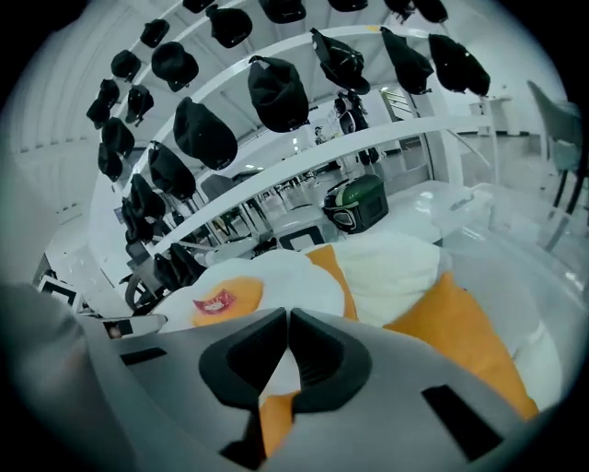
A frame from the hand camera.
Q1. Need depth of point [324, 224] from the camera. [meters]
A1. 0.687 m

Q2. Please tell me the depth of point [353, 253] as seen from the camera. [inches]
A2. 14.6 in

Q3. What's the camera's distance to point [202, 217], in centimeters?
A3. 47.1 cm

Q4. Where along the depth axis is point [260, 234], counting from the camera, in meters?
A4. 1.181 m

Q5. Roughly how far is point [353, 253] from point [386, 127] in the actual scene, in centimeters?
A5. 39.8 cm

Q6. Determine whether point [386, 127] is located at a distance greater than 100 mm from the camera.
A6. yes

